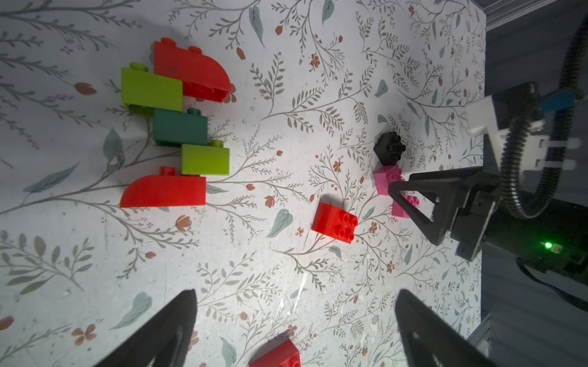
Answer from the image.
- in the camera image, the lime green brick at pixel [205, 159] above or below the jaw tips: above
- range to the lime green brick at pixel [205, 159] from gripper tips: 10.3 centimetres
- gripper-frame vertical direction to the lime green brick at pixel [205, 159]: up
